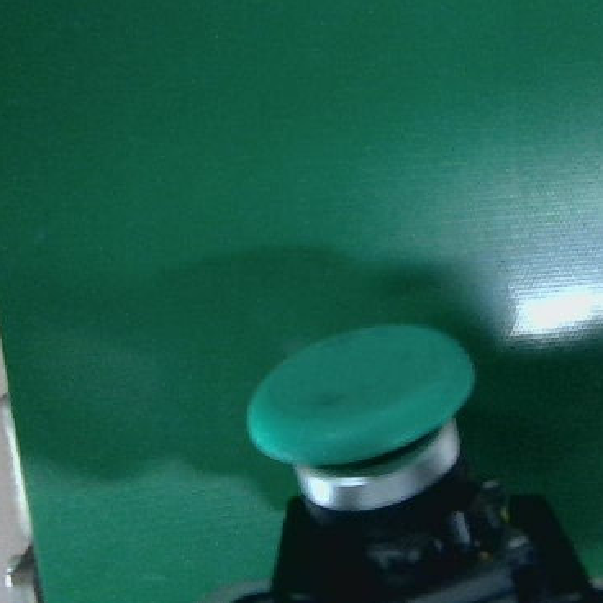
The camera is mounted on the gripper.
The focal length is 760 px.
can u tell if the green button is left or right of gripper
left
